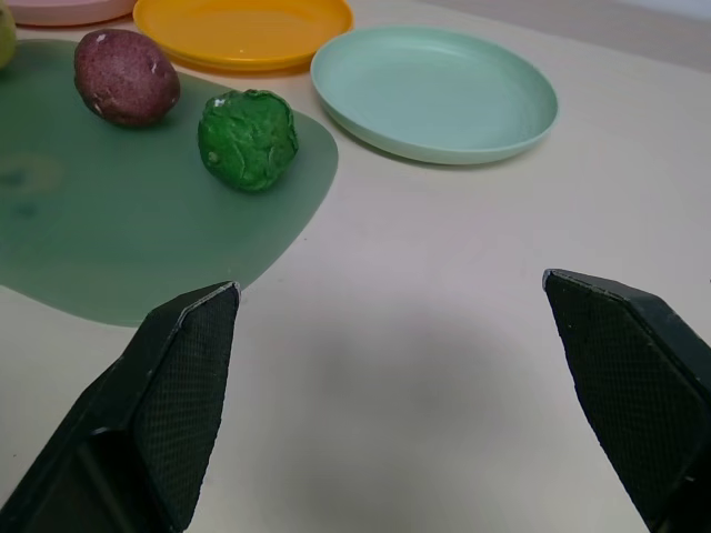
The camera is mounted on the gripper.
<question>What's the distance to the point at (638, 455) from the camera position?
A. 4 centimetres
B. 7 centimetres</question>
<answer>B</answer>
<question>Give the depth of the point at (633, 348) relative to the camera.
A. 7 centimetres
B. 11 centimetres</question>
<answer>A</answer>
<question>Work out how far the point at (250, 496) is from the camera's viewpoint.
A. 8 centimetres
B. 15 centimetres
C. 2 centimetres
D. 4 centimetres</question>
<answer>B</answer>
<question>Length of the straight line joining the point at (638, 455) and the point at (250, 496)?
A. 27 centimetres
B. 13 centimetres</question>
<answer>B</answer>
